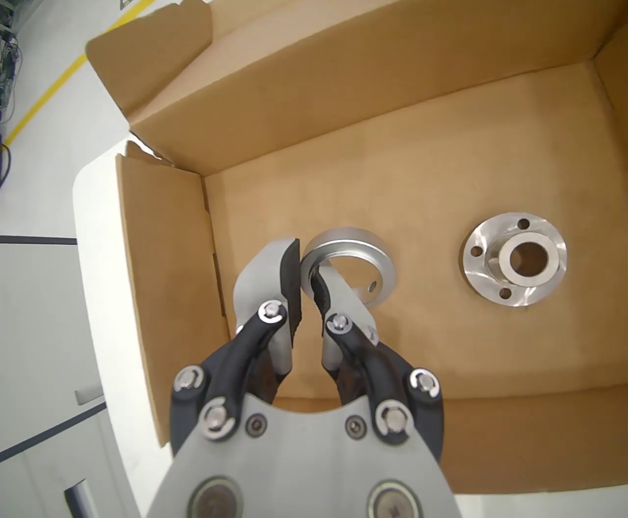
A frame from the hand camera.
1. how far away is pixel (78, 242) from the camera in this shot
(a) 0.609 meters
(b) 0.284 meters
b
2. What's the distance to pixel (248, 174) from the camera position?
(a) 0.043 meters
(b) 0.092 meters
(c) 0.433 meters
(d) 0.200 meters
d
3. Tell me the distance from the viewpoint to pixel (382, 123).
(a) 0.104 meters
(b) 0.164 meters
b
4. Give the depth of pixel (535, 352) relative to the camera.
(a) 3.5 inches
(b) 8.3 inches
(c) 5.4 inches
c
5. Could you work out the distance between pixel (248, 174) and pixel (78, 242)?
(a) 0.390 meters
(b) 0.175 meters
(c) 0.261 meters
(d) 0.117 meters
c
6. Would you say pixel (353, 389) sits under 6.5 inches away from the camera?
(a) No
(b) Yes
b
